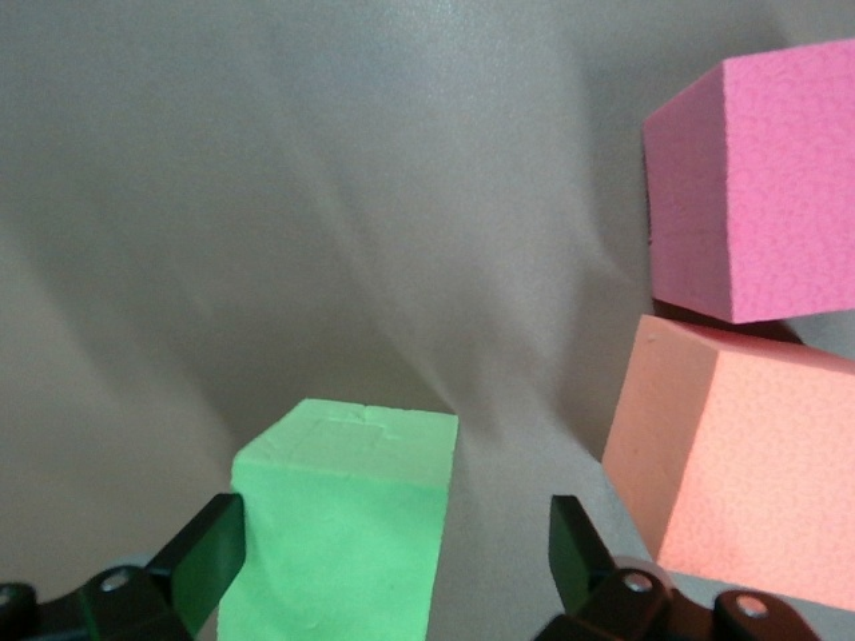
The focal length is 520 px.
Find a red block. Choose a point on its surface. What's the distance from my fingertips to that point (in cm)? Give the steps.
Where the fingertips would meet: at (399, 522), depth ≈ 16.4 cm
Red block: at (762, 187), depth ≈ 11.7 cm
Forward = object depth − fingertip depth = 11.7 − 16.4 = -4.7 cm
Right of the fingertips ≈ 8.6 cm
Down from the fingertips ≈ -9.4 cm
Total distance = √(forward² + right² + down²) = √((-4.7)² + 8.6² + (-9.4)²) = 13.6 cm
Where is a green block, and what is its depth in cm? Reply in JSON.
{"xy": [342, 536], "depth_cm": 13.7}
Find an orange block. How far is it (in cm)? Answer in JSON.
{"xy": [728, 456], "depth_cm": 12.5}
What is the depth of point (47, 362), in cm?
20.0
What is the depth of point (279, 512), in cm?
13.8
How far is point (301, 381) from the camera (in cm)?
19.4
